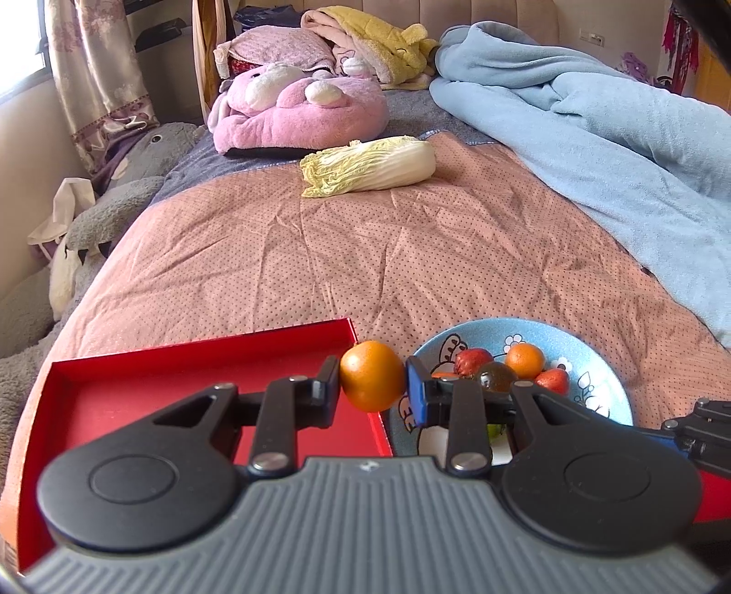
Measured horizontally, which side edge of the photo is a shorter distance from the grey plush toy at (124, 206): left or right?
Left
Approaching the napa cabbage at (368, 167) to sweep it apart from the grey plush toy at (124, 206): come at it from the left or right, in camera terms?
Left
